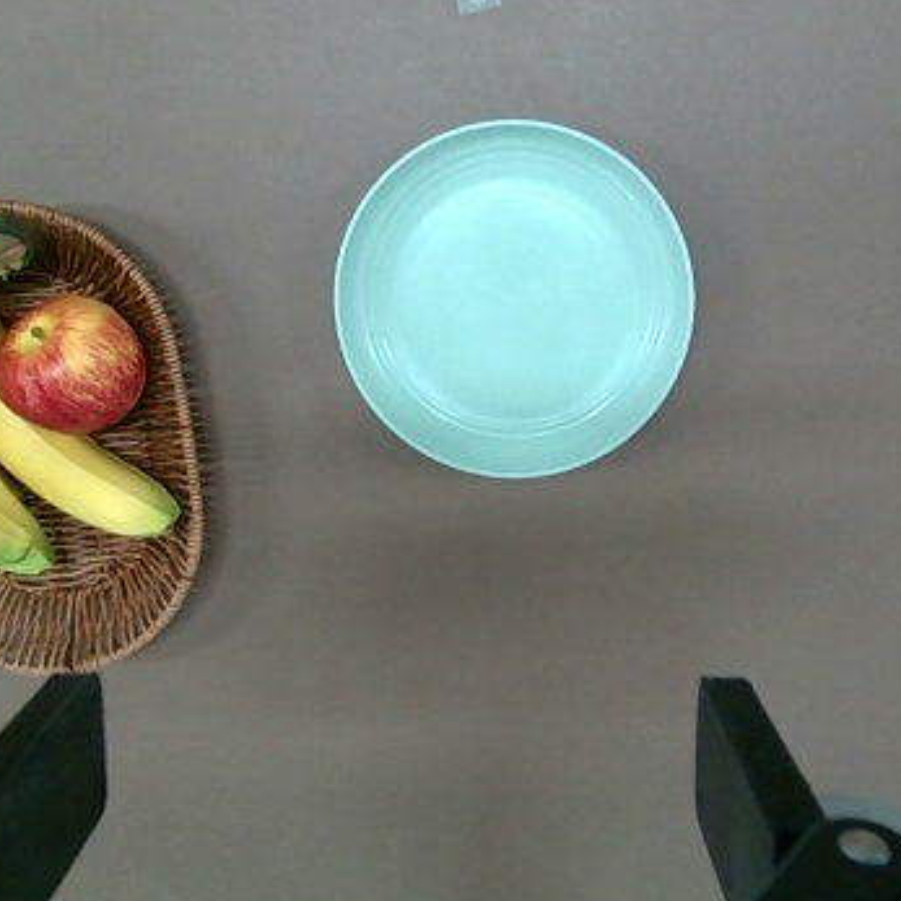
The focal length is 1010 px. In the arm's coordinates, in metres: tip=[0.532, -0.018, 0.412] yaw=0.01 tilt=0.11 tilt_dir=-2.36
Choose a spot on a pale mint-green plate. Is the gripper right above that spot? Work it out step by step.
Pale mint-green plate: pixel (515, 292)
Where the gripper would land: (506, 309)
Gap right in the image ≈ 0.005 m
Gap up in the image ≈ 0.010 m
Image right, in the arm's axes = (cos(yaw), sin(yaw)) = (cos(0.01), sin(0.01)) = (1.000, 0.010)
Image up, in the arm's axes = (-sin(yaw), cos(yaw)) = (-0.010, 1.000)
Move = gap right × image right + gap up × image up = 0.005 × (1.000, 0.010) + 0.010 × (-0.010, 1.000) = (0.005, 0.010) m
Goal = tip + move = (0.532, -0.018) + (0.005, 0.010) = (0.537, -0.008) m
Distance to move = √(0.005² + 0.010²) = 0.011 m
Lined up (within 0.02 m)? 0.011 < 0.02, so yes
